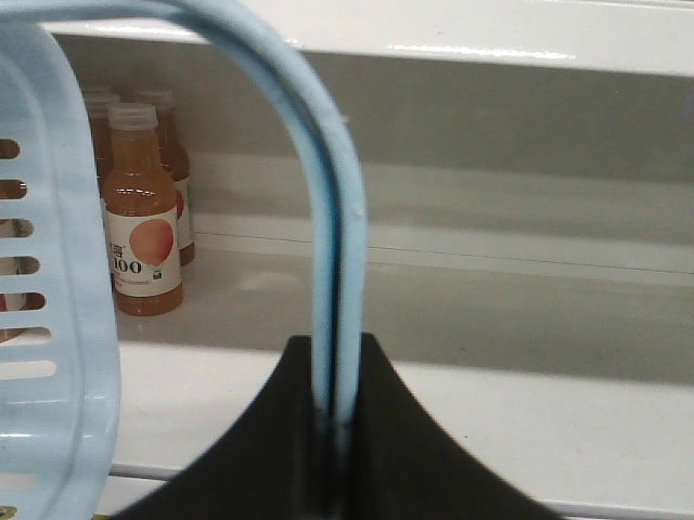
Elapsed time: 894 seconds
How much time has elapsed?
894 seconds
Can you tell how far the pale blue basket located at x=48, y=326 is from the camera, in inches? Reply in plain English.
In camera coordinates, the pale blue basket located at x=48, y=326 has a depth of 9.6 inches.
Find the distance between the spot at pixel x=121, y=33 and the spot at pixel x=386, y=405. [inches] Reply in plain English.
The real-world distance between the spot at pixel x=121, y=33 and the spot at pixel x=386, y=405 is approximately 8.0 inches.
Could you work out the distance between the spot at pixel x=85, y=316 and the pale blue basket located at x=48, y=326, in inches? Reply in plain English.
In the real scene, the spot at pixel x=85, y=316 and the pale blue basket located at x=48, y=326 are separated by 0.9 inches, point to point.
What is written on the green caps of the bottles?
The caps aren't green; they look whitish.
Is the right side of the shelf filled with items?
No, it's empty.
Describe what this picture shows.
A mostly empty white shelf holds a few bottles of orange-brown drink at the left, with a light blue plastic basket and its handle in front and a dark gripper at the bottom.
